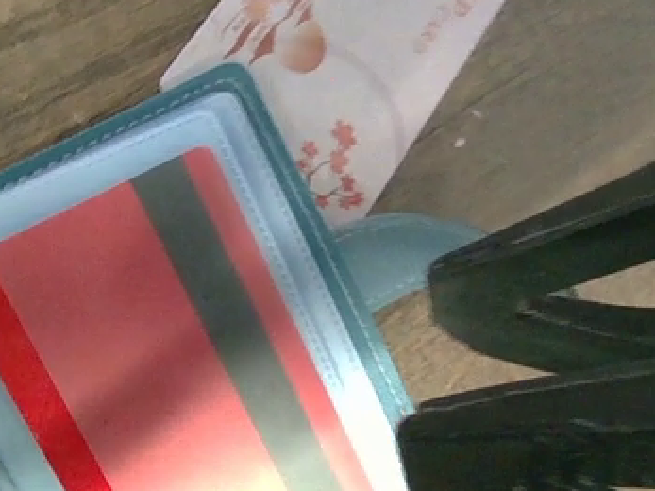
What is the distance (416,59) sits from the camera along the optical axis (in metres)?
0.179

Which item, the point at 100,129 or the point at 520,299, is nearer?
the point at 520,299

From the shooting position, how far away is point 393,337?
17.3 centimetres

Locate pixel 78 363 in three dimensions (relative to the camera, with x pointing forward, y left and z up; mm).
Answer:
(127, 44, -21)

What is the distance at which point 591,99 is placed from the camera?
0.677ft

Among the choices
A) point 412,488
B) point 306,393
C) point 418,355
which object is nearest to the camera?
point 412,488

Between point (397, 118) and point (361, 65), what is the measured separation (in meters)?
0.015

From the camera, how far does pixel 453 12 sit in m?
0.185

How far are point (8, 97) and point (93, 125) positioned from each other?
1.6 cm

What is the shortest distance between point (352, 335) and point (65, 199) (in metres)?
0.065

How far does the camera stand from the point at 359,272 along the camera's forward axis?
6.45 inches

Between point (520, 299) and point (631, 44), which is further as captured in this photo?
point (631, 44)

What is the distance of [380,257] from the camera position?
0.548 feet

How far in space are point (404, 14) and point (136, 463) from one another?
0.117 m

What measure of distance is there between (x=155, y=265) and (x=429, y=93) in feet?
0.270

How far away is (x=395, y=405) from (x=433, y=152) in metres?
0.061

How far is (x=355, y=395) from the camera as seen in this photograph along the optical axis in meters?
0.153

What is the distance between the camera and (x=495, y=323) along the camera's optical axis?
12.2 centimetres

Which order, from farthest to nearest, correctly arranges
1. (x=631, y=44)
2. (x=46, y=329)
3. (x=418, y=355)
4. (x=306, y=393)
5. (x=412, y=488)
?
(x=631, y=44)
(x=418, y=355)
(x=306, y=393)
(x=46, y=329)
(x=412, y=488)

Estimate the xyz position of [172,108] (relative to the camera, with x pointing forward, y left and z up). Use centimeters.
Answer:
(14.4, 3.0, 2.7)

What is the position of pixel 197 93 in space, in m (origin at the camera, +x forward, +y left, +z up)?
(0.149, 0.026, 0.030)

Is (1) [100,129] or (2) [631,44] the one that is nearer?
(1) [100,129]

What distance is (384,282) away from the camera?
0.168 meters
